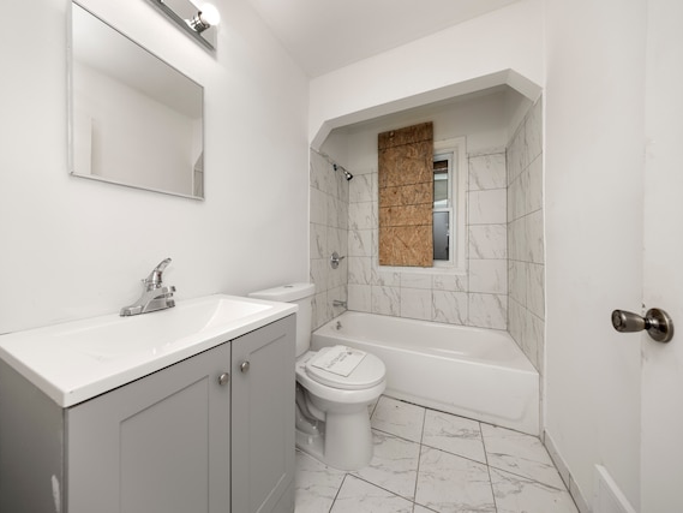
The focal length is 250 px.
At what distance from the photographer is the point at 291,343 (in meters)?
0.94

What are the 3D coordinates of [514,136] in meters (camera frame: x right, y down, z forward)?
(1.30, -0.91, 1.88)

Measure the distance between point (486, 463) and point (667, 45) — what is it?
5.32 ft

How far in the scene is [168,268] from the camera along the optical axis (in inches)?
39.0

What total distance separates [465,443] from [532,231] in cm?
128

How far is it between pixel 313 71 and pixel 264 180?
1.07 m

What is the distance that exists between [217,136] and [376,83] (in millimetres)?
1182

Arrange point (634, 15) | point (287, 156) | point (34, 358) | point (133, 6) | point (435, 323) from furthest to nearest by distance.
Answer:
point (435, 323) → point (287, 156) → point (133, 6) → point (634, 15) → point (34, 358)

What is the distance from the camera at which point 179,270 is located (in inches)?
40.4

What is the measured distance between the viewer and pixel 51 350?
54cm

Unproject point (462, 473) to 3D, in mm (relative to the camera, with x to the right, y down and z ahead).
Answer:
(575, 1035, 1180)

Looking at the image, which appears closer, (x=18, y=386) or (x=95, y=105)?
(x=18, y=386)

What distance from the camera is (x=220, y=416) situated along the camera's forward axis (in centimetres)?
64

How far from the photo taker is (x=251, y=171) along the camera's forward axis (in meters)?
1.39

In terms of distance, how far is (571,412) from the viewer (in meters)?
1.08

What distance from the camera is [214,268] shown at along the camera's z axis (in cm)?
118

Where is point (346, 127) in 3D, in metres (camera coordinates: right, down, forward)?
(0.05, -1.38, 2.64)

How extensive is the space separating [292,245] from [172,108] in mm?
980

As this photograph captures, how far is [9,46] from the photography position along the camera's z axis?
628mm

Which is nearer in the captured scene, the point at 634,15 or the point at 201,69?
the point at 634,15

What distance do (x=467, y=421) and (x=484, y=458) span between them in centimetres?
28

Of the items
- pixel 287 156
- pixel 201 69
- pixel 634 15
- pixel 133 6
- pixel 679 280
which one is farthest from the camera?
pixel 287 156

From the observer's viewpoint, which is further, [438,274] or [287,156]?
[438,274]
